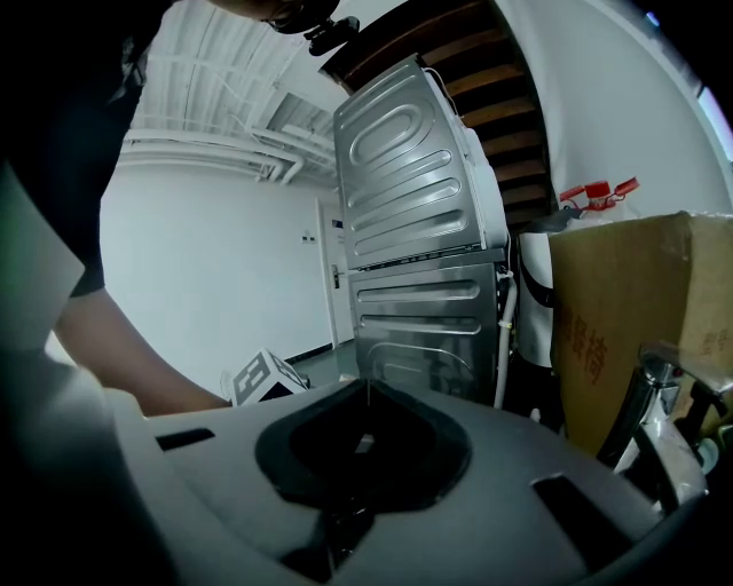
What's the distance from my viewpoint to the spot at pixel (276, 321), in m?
1.794 m.
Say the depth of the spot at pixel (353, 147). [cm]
55.8 cm.
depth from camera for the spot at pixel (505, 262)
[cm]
36.5 cm.
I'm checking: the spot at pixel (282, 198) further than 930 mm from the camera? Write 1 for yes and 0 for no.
1
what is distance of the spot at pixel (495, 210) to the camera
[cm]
36.0 cm.
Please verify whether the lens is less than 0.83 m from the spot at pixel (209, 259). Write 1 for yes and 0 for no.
0
